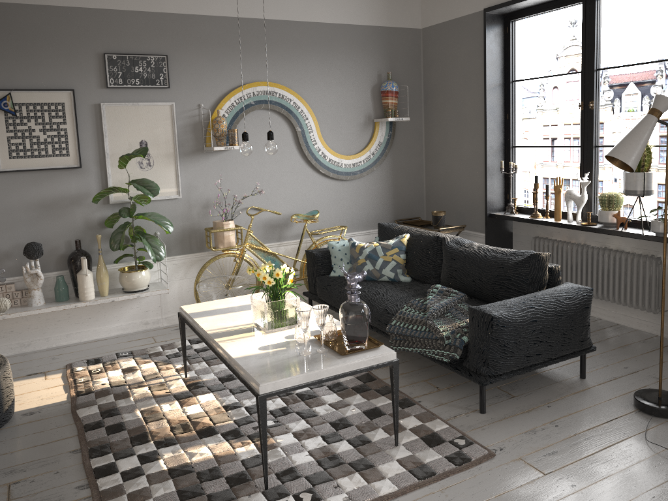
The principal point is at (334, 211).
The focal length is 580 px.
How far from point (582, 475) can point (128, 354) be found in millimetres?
3117

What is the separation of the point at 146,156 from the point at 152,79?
2.07ft

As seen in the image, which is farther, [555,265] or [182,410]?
[555,265]

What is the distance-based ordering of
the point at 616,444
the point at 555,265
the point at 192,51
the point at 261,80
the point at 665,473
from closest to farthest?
the point at 665,473, the point at 616,444, the point at 555,265, the point at 192,51, the point at 261,80

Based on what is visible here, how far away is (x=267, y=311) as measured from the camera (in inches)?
123

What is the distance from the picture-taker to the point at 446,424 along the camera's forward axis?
3062 mm

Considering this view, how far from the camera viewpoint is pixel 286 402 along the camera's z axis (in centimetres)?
340

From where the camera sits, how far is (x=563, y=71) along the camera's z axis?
1626 inches

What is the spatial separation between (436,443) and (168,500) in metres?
1.29

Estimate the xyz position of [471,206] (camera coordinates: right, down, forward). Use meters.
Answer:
(1.32, -0.04, 5.54)

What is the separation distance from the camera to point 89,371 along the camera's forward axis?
3969mm

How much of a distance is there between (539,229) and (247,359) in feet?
11.0

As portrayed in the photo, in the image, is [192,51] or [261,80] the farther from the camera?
[261,80]

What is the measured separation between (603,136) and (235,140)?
39.3 metres

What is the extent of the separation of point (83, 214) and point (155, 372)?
58.4 inches

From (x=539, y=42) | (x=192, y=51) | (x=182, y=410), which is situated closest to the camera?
(x=182, y=410)

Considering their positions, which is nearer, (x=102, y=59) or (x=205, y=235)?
(x=102, y=59)

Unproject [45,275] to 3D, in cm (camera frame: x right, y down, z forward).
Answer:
(-224, 50, 448)

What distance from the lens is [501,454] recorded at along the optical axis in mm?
2791

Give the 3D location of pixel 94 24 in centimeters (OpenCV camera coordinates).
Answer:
(-187, -146, 450)

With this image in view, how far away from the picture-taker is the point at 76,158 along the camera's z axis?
4512mm

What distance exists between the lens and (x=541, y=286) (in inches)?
142

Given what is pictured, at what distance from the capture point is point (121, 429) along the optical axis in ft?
10.3
